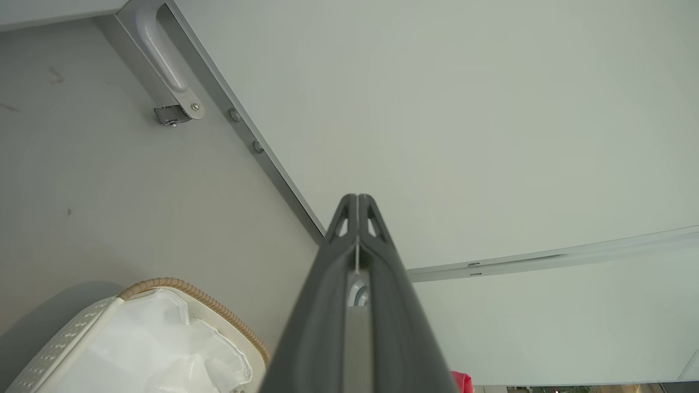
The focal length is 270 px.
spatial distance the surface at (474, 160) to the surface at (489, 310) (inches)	26
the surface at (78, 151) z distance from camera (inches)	15
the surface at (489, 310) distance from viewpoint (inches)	37
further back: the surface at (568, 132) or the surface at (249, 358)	surface at (568, 132)
